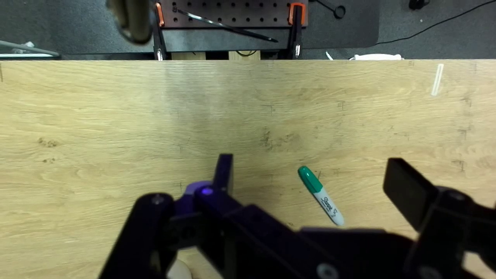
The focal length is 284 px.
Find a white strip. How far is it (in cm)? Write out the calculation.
Pixel: (437, 79)
Edges: (434, 95), (441, 64)
Size in pixels = sqrt((441 - 434)**2 + (95 - 64)**2) = 32 px
True size ~ 5.8 cm
Depth = focal length * true size / size in pixels = 284 * 5.8 / 32 = 51.5 cm
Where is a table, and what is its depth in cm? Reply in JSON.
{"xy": [116, 115], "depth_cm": 43.3}
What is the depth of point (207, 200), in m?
0.11
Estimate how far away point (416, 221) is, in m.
0.13
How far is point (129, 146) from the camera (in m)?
0.44
